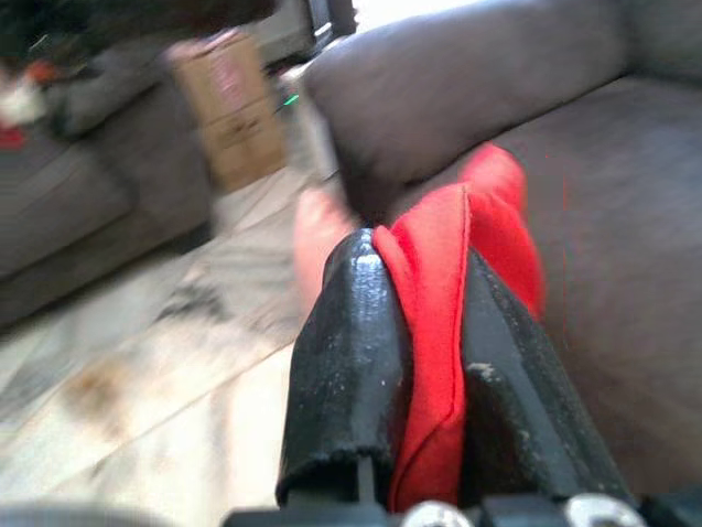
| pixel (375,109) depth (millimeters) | 601 |
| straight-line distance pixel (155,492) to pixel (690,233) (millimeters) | 923 |
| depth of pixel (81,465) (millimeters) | 884 |
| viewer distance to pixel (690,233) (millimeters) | 469 |
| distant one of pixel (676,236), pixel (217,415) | pixel (217,415) |
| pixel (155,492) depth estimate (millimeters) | 828 |
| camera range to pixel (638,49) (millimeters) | 834 |
